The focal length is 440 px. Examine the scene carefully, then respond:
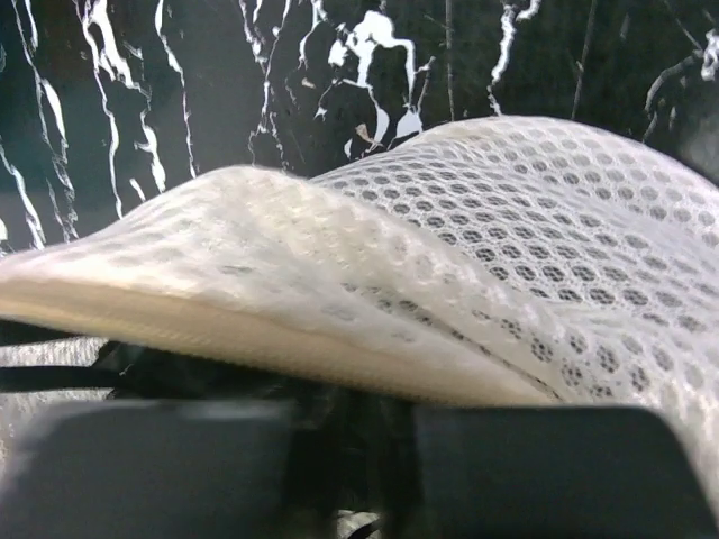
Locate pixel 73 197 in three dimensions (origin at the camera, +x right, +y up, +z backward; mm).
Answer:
(-163, 43, -245)

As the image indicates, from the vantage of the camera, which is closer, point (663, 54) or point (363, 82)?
point (663, 54)

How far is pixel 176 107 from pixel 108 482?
0.610ft

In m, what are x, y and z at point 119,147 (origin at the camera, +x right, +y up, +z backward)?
(-0.119, 0.062, -0.212)

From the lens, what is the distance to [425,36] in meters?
0.132

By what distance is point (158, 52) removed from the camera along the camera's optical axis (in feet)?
0.591

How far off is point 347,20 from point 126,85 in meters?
0.115

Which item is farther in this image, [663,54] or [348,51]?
[348,51]

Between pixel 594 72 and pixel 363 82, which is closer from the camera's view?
pixel 594 72

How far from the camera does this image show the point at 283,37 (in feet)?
0.500

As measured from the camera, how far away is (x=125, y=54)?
0.189 meters

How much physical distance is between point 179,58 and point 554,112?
146 millimetres

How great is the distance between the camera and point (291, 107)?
16.1cm

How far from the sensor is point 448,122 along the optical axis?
0.452 ft

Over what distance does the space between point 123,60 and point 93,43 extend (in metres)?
0.019

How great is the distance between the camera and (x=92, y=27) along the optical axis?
19.2 cm

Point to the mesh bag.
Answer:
(506, 258)

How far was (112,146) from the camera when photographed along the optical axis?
214 millimetres
